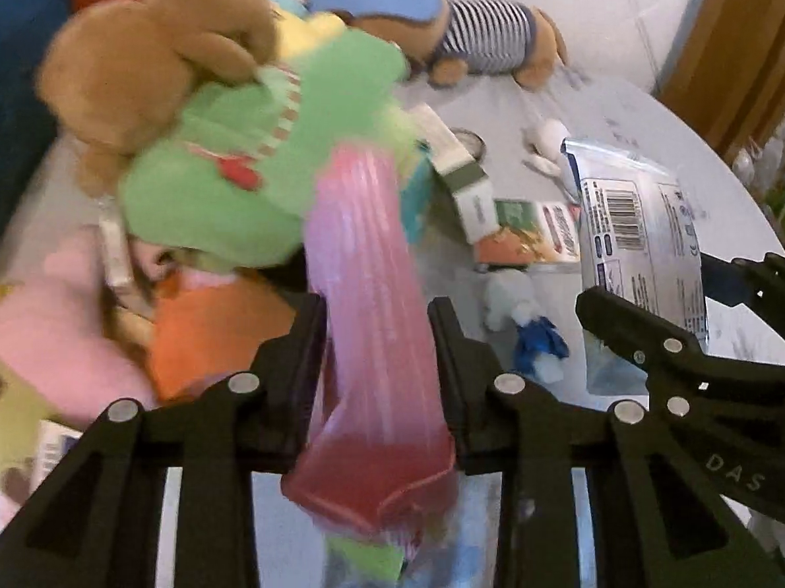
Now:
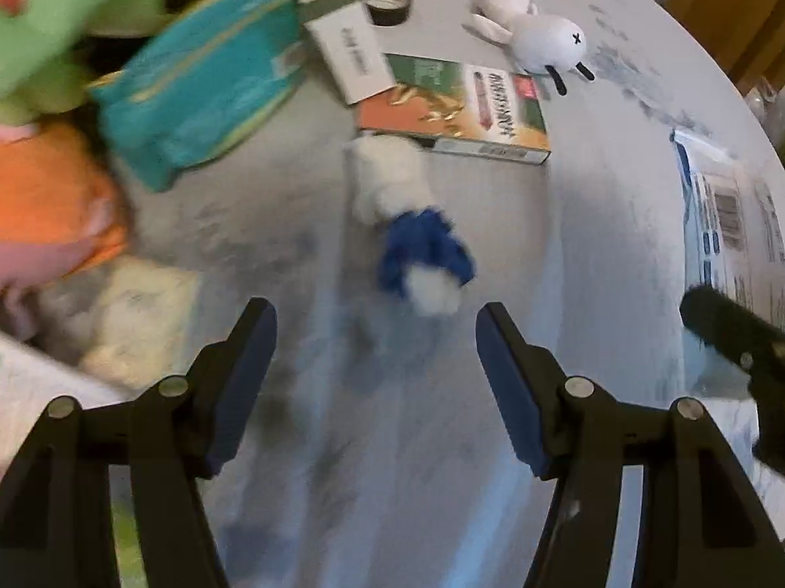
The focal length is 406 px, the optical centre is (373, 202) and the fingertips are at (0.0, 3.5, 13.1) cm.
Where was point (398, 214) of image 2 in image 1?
[526, 323]
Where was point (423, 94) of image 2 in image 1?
[513, 231]
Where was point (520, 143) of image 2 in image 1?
[580, 260]
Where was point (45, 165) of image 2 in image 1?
[256, 308]
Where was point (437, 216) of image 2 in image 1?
[547, 321]
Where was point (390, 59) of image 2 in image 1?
[496, 209]
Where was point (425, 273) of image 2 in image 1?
[548, 360]
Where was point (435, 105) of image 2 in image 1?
[523, 239]
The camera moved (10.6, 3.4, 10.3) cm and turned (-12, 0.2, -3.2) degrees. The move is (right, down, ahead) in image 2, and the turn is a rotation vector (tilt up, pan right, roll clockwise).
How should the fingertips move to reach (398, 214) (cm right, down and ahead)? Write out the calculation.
Match in image 1: (526, 323)
Lens distortion: too large to triangulate
Depth by eye: about 21.7 cm
Right of the camera = (x - centre x) * depth / focal length = (398 - 373) * 21.7 / 406 = 1.3 cm
Down from the camera = (y - centre y) * depth / focal length = (214 - 202) * 21.7 / 406 = 0.6 cm
From the fingertips = (right, down, depth) - fingertips = (1.3, 0.6, 21.7) - (0.0, 3.5, 13.1) = (1.3, -2.9, 8.6) cm
Between the fingers? no
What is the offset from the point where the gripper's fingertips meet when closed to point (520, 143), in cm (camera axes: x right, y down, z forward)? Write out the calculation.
Match in image 1: (580, 260)
Lens distortion: too large to triangulate
Depth by eye: about 28.0 cm
Right of the camera: about 10.7 cm
Down from the camera: about -4.3 cm
From the fingertips = (right, down, depth) - fingertips = (10.7, -4.3, 28.0) - (0.0, 3.5, 13.1) = (10.7, -7.8, 14.9) cm
Between the fingers? no
